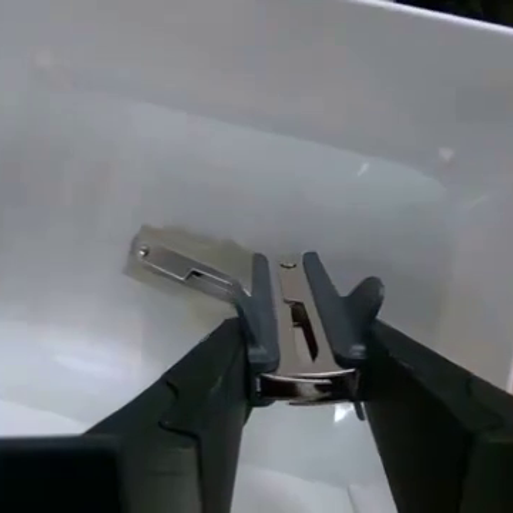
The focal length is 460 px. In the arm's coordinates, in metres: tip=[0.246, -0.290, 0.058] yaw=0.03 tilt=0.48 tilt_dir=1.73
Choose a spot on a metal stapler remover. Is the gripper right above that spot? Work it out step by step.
Metal stapler remover: at (291, 358)
Going straight down, the gripper lands at: (310, 335)
Error right in the image ≈ -0.005 m
Error up in the image ≈ -0.004 m
Image right, in the arm's axes = (cos(yaw), sin(yaw)) = (cos(0.03), sin(0.03)) = (1.000, 0.030)
Image up, in the arm's axes = (-sin(yaw), cos(yaw)) = (-0.030, 1.000)
Move = error right · image right + error up · image up = -0.005 · (1.000, 0.030) + (-0.004) · (-0.030, 1.000) = (-0.005, -0.004) m
New position = tip + move = (0.246, -0.290) + (-0.005, -0.004) = (0.241, -0.294) m
Length of the move = √((-0.005)² + (-0.004)²) = 0.006 m
Lined up (within 0.02 m)? 0.006 < 0.02, so yes
